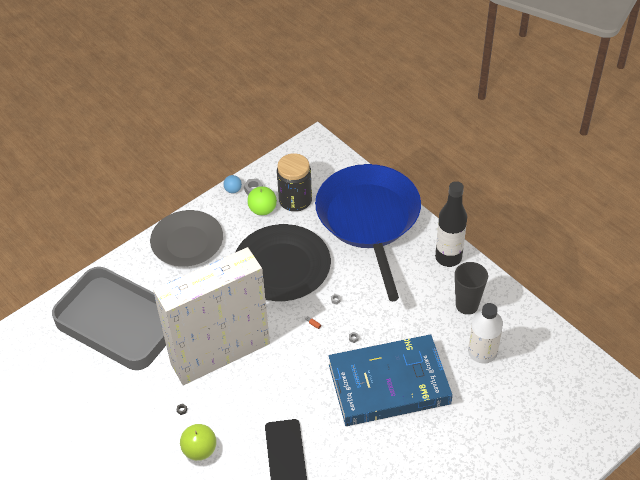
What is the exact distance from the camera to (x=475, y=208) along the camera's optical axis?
3.537 metres

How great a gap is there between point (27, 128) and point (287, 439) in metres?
2.092

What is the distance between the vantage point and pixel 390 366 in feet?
7.213

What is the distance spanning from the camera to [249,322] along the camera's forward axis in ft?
7.171

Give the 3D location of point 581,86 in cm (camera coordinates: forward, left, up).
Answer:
(388.7, -93.4, 54.8)

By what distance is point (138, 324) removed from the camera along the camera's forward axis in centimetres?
231.8

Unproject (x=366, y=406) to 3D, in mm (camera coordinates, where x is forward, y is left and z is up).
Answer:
(2141, -91, -328)

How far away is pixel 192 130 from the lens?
149.26 inches

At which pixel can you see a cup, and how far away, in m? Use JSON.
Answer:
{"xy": [469, 286], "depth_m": 2.321}

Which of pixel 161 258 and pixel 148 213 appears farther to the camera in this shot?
pixel 148 213

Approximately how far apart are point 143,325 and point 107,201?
135.2 cm

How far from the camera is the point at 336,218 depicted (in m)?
2.491

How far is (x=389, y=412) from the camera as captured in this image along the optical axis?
7.055 feet

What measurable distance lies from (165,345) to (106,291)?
201 millimetres

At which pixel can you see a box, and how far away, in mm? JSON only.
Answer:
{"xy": [213, 315], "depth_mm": 2105}

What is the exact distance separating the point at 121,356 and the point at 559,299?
156.1cm

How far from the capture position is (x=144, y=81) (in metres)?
3.955

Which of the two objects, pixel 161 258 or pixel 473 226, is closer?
pixel 161 258

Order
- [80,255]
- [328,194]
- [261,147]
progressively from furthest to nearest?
[261,147]
[80,255]
[328,194]
